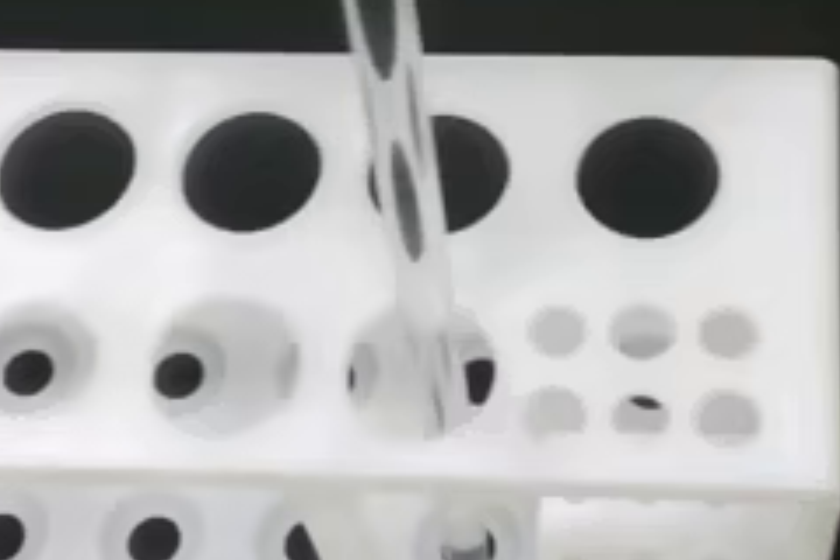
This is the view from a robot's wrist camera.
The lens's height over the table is 37.5 cm.
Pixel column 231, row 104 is 8.8 cm above the table.
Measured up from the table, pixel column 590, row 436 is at 8.6 cm.
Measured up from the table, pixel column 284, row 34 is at 0.0 cm.
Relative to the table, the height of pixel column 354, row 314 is 8.8 cm.
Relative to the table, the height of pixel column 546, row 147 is 8.8 cm.
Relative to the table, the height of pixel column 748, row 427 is 8.7 cm.
